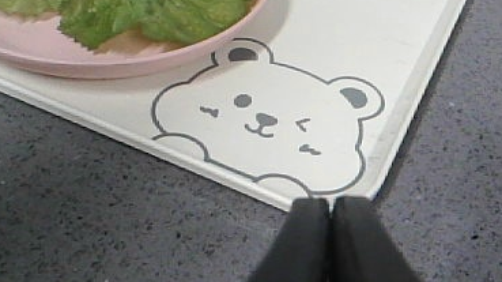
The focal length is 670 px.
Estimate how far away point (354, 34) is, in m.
0.42
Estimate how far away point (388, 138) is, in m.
0.36
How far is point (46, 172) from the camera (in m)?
0.31
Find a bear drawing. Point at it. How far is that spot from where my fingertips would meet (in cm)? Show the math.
Where the fingertips would meet: pixel (333, 241), depth ≈ 12.0 cm
Bear drawing: pixel (253, 113), depth ≈ 35.7 cm
Forward = object depth − fingertip depth = 35.7 − 12.0 = 23.7 cm
Right of the fingertips ≈ -4.2 cm
Down from the fingertips ≈ -0.9 cm
Distance = √(forward² + right² + down²) = √(23.7² + (-4.2)² + (-0.9)²) = 24.1 cm
